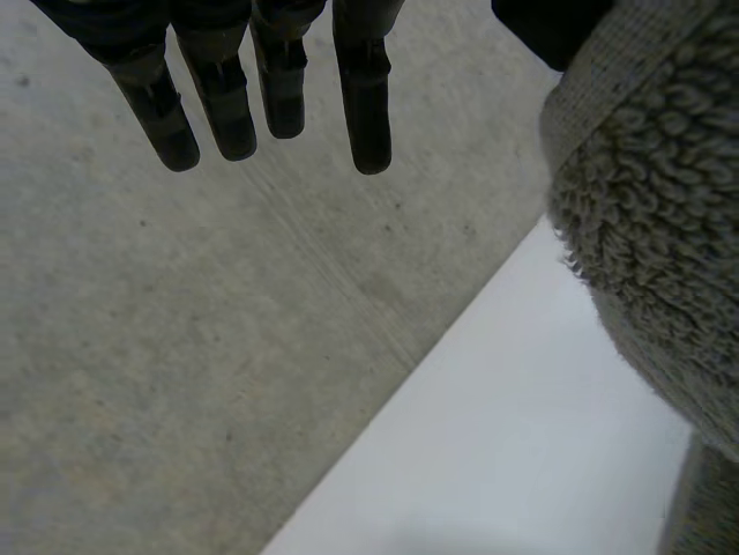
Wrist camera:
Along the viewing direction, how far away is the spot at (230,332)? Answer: 46.7 centimeters
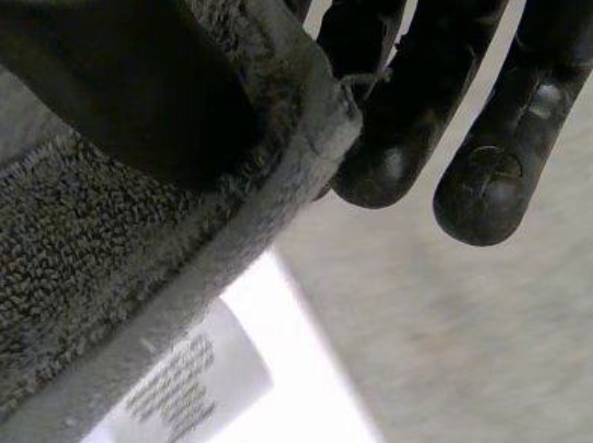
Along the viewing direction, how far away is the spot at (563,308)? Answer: 60.7 centimeters
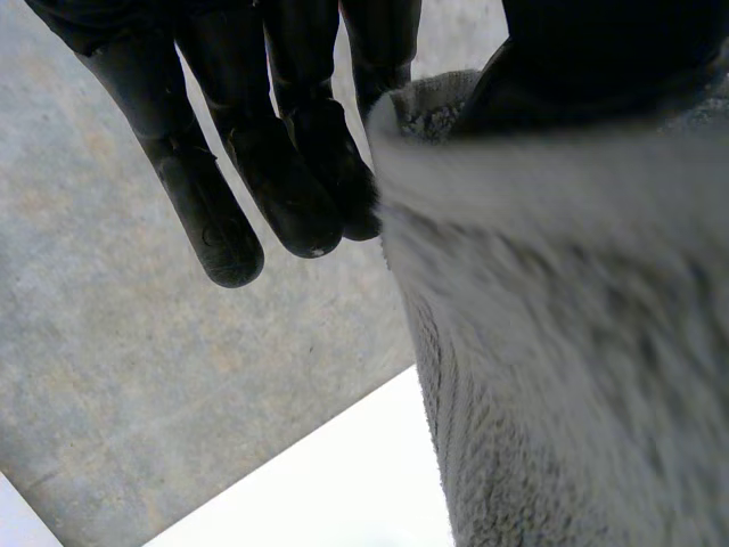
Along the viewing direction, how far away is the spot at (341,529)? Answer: 43.2 centimeters
